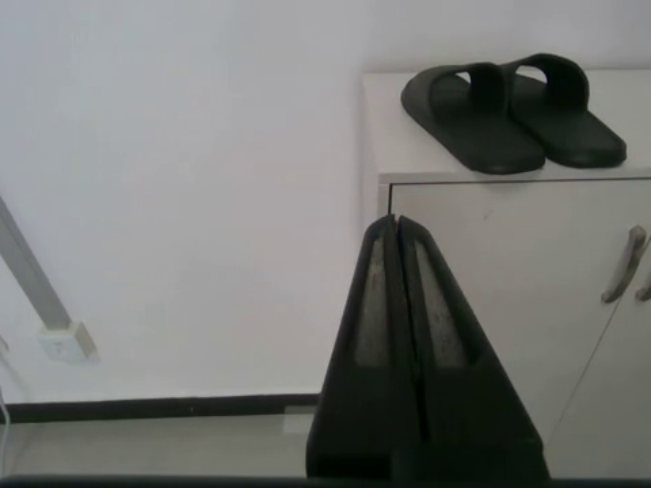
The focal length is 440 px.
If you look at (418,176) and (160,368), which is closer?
(418,176)

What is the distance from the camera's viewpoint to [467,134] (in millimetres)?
340

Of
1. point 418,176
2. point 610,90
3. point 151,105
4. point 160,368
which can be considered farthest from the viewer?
point 160,368

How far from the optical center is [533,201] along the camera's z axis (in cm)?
33.0

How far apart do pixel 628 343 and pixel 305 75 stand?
0.470 m

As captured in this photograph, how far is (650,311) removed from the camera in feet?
1.324

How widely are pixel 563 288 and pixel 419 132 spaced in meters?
0.191

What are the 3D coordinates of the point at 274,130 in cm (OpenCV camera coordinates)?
(-6.5, -14.7, 58.0)

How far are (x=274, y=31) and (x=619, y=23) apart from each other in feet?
1.346

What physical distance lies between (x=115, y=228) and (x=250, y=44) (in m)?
0.333

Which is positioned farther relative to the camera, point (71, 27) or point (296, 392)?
point (296, 392)

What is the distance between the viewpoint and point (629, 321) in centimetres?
41.2

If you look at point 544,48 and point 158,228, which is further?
point 158,228

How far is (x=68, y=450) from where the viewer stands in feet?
2.902

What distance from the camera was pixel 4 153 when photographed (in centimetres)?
60.4

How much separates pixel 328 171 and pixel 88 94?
306mm

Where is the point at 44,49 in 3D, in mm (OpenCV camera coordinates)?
(-322, -223, 531)

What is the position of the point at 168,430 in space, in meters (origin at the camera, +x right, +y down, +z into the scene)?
(-0.314, 0.374, 0.905)

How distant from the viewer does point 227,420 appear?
0.914 m

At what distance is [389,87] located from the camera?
478 mm

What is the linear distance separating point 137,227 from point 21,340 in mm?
348

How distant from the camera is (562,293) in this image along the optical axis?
38.7 centimetres

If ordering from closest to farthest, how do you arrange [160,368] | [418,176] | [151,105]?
[418,176] → [151,105] → [160,368]
